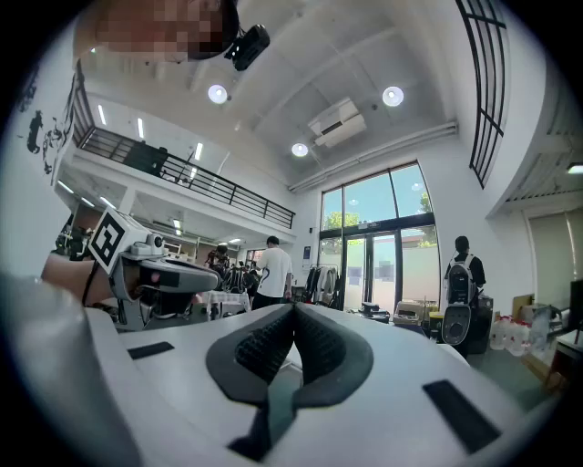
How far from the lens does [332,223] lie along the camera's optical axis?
5.578m

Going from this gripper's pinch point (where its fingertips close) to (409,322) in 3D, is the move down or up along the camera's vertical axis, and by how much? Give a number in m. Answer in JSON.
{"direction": "down", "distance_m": 1.753}

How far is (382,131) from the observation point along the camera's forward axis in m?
3.840

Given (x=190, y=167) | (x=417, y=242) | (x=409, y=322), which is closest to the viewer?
(x=409, y=322)

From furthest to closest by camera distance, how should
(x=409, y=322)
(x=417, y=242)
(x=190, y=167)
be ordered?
1. (x=190, y=167)
2. (x=417, y=242)
3. (x=409, y=322)

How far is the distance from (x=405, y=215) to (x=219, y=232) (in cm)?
778.2

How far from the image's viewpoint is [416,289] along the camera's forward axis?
2847 millimetres

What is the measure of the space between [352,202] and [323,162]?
2.389 m

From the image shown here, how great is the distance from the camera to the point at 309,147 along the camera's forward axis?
5.117 meters

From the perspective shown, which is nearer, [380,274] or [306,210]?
[380,274]

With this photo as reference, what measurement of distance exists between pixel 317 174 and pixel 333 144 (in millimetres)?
1430

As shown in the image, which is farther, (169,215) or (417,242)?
(169,215)

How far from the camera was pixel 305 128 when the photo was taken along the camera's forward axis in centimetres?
453.0

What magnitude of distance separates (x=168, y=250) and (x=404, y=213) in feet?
39.943

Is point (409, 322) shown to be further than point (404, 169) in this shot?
No

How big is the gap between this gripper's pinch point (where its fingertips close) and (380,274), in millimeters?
4646

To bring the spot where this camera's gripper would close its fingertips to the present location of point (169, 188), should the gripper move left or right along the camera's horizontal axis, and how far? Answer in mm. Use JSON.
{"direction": "left", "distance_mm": 3979}

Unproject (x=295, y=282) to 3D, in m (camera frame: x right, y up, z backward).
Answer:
(0.089, -1.986, -5.758)

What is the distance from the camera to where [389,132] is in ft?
12.001

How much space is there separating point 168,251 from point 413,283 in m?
12.072

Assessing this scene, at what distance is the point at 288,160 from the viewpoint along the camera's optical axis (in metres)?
6.190

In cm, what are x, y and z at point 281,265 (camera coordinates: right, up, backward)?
(-22.6, -53.5, -244.2)

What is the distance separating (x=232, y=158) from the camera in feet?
17.281

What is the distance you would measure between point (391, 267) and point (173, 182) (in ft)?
24.264

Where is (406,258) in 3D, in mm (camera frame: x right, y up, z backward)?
(3242, -639, -3268)

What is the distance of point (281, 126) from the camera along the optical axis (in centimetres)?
457.7

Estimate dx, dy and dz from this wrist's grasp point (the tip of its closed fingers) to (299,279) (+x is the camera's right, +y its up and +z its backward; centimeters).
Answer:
(24.8, -178.2, -556.5)
